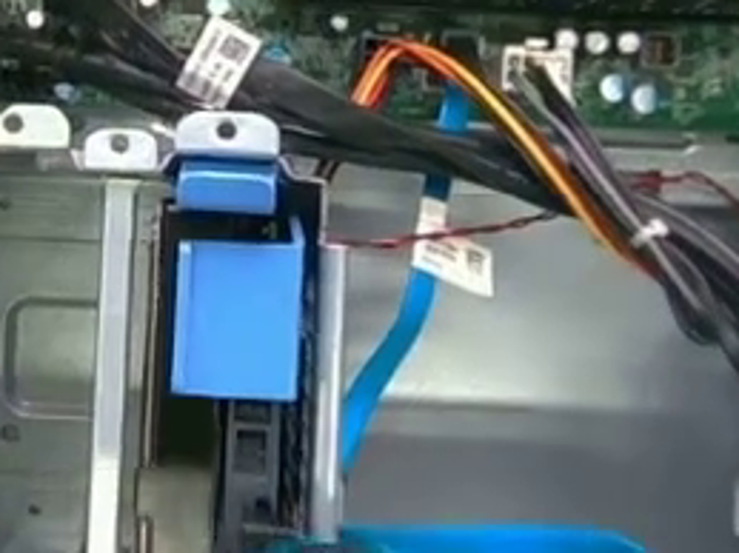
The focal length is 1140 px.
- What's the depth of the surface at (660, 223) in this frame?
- around 11.3 inches
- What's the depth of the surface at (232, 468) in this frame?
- around 7.8 inches
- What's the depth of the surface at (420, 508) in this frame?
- around 14.1 inches
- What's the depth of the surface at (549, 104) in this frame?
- around 11.7 inches
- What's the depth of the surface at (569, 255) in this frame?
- around 14.2 inches
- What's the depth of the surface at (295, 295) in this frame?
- around 7.5 inches
